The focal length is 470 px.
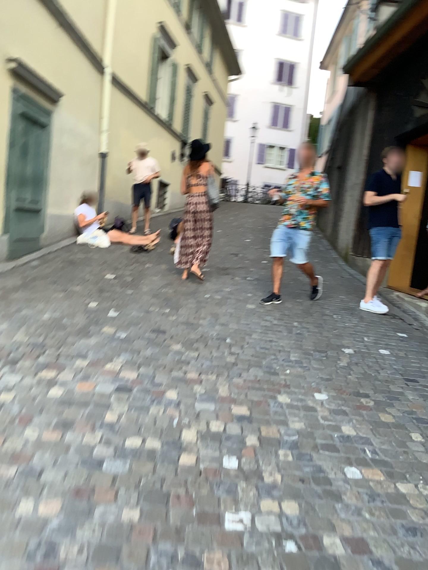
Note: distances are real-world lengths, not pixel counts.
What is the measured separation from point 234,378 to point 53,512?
160 centimetres

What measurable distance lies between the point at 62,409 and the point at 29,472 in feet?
1.81

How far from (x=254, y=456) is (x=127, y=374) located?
3.62 feet

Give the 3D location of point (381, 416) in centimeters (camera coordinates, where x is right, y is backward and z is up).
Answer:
(103, -291, -85)

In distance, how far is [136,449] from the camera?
7.44 ft

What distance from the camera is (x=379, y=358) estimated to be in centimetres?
395

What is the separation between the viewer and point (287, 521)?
1919mm

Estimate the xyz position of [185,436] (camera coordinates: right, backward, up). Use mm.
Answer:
(-144, -2422, -807)

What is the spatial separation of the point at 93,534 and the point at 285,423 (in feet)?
4.23

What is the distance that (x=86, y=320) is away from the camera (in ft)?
13.1

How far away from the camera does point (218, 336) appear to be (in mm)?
4055

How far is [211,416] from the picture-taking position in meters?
2.65

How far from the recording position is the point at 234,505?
197 cm

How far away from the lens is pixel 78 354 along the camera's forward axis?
10.9 ft

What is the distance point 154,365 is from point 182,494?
136 centimetres

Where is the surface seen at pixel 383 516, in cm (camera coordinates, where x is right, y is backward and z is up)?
(72, -201, -101)

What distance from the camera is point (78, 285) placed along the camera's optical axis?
478cm

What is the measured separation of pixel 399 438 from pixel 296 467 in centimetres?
75
